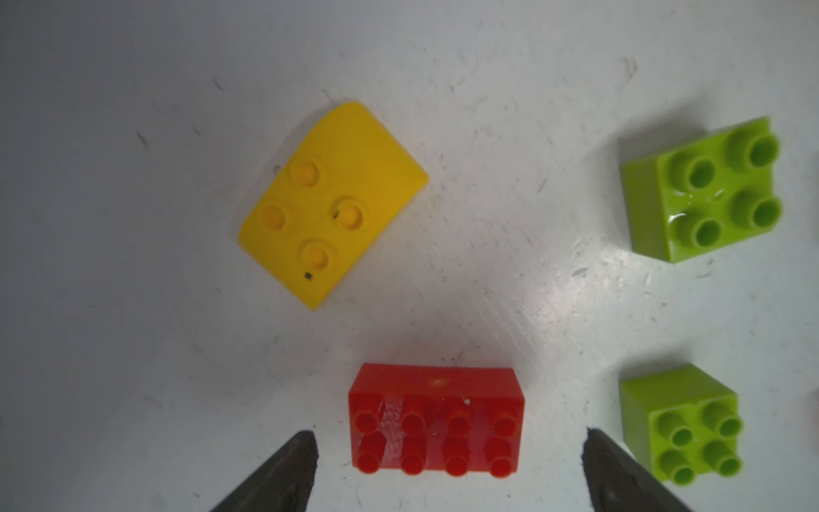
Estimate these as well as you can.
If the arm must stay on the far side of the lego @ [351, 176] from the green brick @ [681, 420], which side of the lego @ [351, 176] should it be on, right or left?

Left

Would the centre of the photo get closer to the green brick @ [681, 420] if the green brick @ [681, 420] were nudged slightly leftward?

Yes

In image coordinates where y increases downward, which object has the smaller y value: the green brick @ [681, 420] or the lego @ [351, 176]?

The lego

